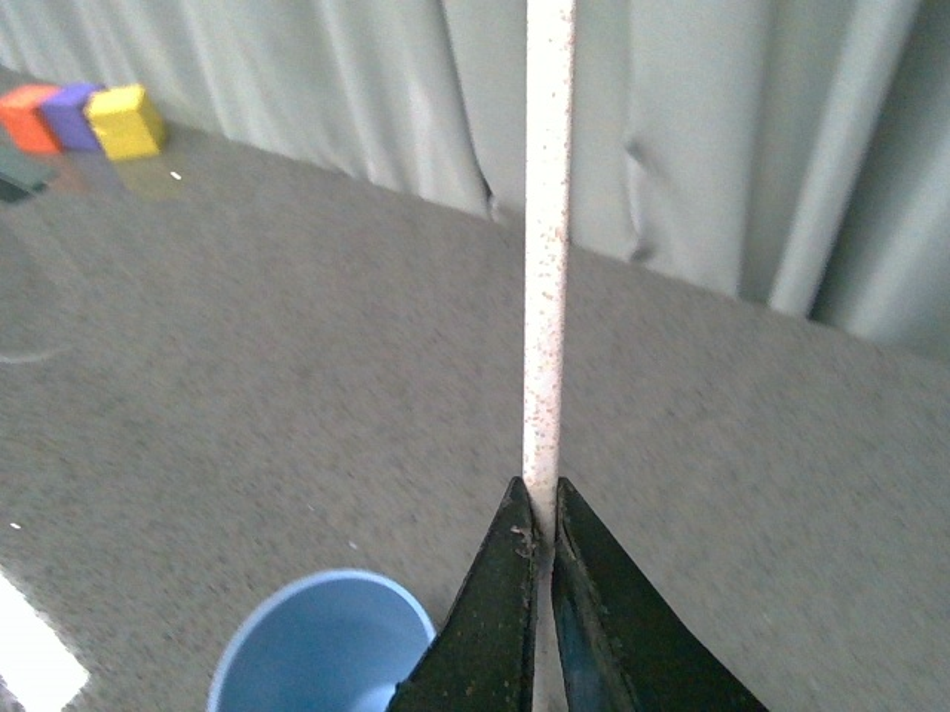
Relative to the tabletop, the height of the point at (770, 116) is 13.4 centimeters.
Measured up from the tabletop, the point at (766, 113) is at 13.7 centimeters.
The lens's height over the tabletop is 32.1 centimeters.
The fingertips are 23.3 centimeters off the tabletop.
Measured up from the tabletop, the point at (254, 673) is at 8.9 centimeters.
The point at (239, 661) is 10.1 centimeters above the tabletop.
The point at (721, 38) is 18.6 centimeters above the tabletop.
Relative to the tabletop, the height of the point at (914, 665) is 0.0 centimeters.
